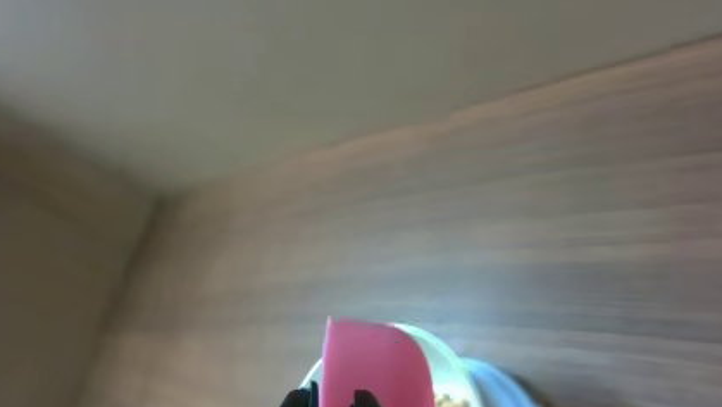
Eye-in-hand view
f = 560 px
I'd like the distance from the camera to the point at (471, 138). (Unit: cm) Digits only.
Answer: 55.7
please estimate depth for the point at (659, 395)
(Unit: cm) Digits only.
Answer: 34.1
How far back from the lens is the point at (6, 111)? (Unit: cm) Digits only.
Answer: 90.4
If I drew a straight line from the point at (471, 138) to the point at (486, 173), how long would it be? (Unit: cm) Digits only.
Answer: 5.2
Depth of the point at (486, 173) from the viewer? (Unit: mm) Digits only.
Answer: 520
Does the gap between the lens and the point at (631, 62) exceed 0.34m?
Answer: yes
